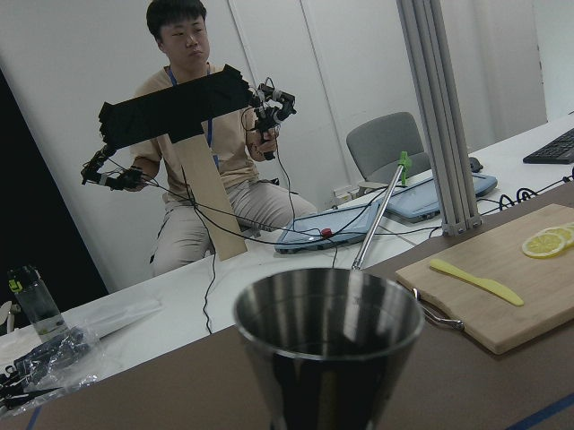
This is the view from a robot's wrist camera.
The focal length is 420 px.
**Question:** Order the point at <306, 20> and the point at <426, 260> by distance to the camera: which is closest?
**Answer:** The point at <426, 260>

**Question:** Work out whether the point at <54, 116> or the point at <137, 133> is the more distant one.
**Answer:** The point at <54, 116>

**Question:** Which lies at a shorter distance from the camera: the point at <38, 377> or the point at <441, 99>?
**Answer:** The point at <441, 99>

